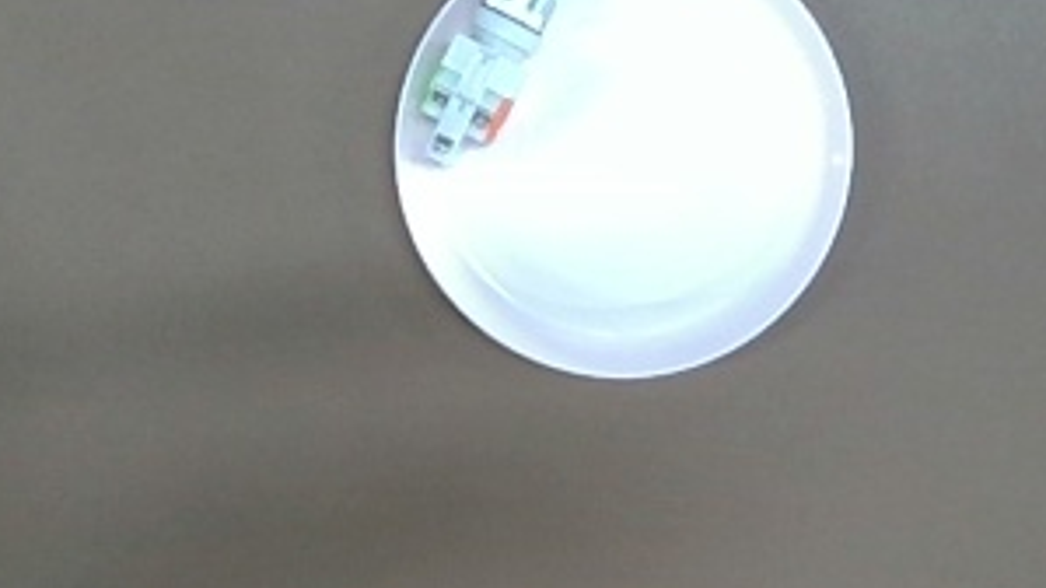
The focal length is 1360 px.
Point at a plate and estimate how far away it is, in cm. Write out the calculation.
Location: (648, 211)
Opposite edges: (397, 148), (851, 148)
Span in pixels = 851 - 397 = 454 px
Real span ≈ 18.5 cm
Depth = focal length · real span / span in pixels = 1360 · 18.5 / 454 = 55.4 cm
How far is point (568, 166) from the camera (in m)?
0.565
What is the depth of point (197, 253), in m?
0.577
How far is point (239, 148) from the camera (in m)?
0.570
